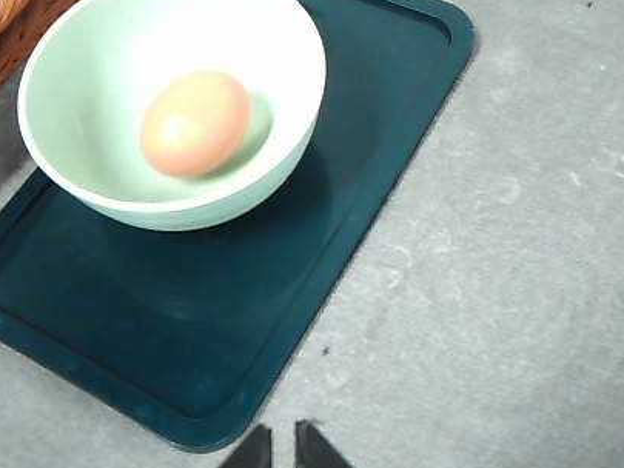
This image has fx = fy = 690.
**Work out whether the tray near (239, 299) or the spot at pixel (68, 183) is the more distant one.**
tray near (239, 299)

**Estimate how far the spot at pixel (144, 436) lies from the pale brown egg near (194, 122) in the physical scene. I need it in m.**
0.141

**Along the viewing direction, how far away is the bowl near (91, 97) (m)?**
0.330

